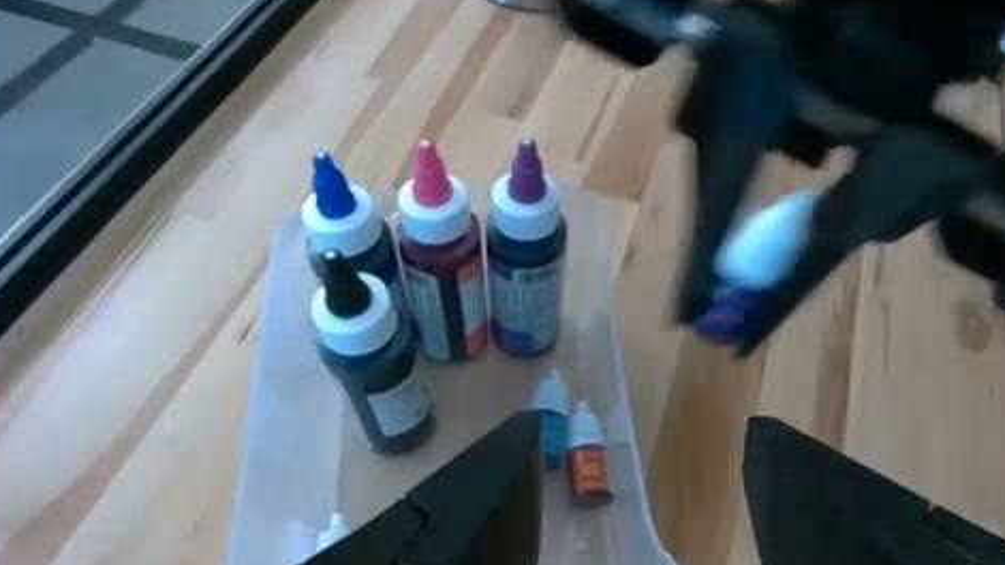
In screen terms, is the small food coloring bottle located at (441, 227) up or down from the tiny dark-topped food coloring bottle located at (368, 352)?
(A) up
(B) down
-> A
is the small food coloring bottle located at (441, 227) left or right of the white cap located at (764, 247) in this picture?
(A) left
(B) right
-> A
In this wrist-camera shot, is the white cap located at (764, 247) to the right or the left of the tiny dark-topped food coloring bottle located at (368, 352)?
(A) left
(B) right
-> B
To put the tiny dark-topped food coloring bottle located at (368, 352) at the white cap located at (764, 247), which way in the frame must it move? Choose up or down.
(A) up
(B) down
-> A
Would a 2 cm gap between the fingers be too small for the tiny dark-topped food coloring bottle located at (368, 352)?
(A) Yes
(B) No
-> A
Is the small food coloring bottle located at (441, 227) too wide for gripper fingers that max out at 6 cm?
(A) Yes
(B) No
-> B
